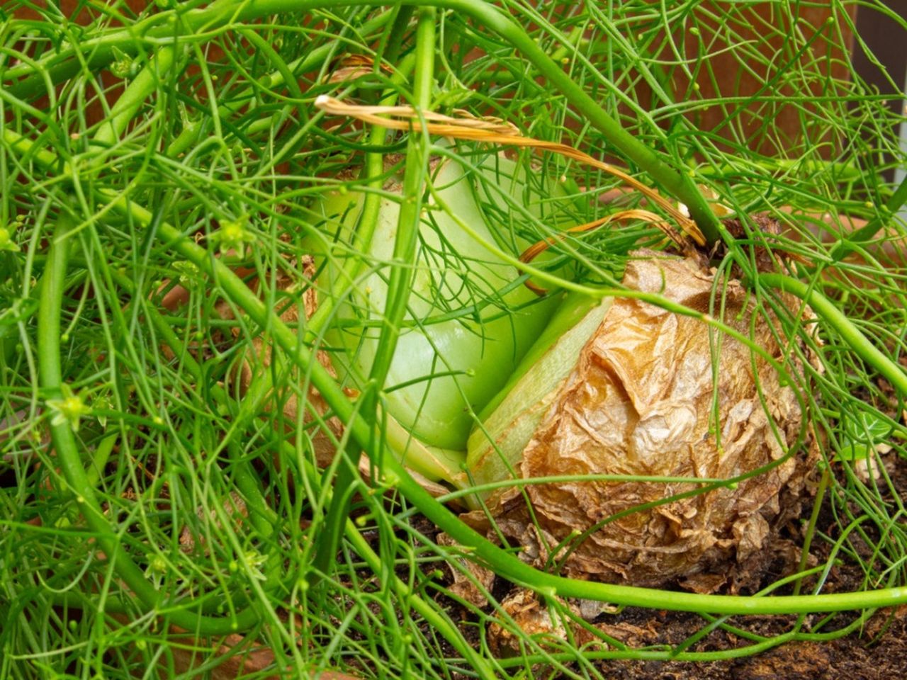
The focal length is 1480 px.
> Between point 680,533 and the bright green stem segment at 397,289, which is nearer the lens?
The bright green stem segment at 397,289
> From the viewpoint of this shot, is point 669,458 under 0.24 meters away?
No
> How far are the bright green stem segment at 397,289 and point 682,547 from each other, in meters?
~0.191 meters
